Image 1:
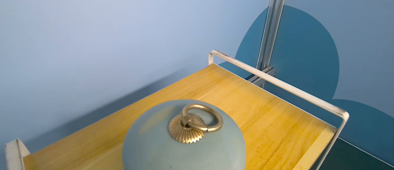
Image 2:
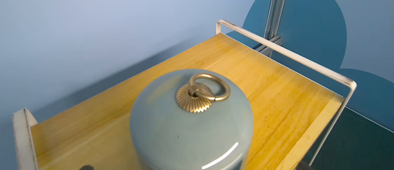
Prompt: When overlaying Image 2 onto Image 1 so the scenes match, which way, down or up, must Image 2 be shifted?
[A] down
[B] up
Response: A

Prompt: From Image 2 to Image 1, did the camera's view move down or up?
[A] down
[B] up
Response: B

